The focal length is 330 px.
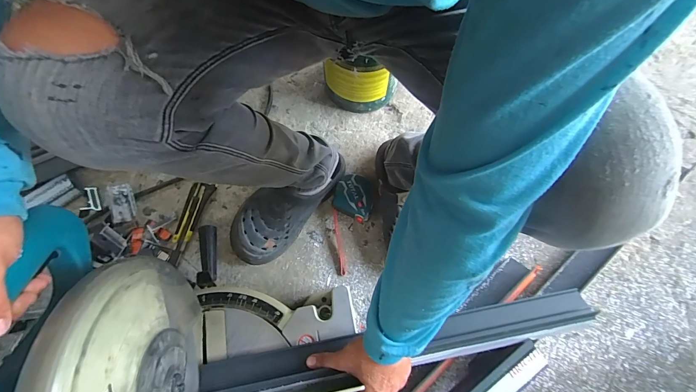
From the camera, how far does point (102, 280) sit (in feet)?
0.993

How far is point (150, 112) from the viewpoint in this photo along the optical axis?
0.286 meters

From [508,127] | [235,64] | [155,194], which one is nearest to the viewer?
[508,127]

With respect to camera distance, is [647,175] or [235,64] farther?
[235,64]

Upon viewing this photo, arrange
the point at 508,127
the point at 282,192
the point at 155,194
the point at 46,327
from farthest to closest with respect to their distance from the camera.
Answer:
the point at 155,194 > the point at 282,192 > the point at 46,327 > the point at 508,127

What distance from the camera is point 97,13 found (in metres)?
0.252

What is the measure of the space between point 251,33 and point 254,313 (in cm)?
39.8

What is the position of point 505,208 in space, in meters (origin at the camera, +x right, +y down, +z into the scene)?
(0.106, 0.009, 0.222)

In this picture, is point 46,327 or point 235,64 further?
point 235,64

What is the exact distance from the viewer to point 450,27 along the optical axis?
1.044 feet

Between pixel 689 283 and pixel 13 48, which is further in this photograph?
pixel 689 283

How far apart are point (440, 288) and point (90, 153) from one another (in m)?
0.317

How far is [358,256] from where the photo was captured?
635mm

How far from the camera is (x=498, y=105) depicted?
7.03 inches

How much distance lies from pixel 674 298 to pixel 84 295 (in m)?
0.896

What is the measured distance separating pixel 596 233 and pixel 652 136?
70 mm

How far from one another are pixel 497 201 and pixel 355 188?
1.394 ft

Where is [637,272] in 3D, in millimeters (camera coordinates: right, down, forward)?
(556, 146, 629)

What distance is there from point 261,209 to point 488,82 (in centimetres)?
49.6

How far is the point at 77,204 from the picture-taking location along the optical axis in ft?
2.217

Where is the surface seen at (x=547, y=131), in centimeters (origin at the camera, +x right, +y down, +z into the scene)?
(10.8, -3.5, 17.9)

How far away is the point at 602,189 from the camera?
0.211 m

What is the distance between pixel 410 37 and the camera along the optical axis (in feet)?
1.156
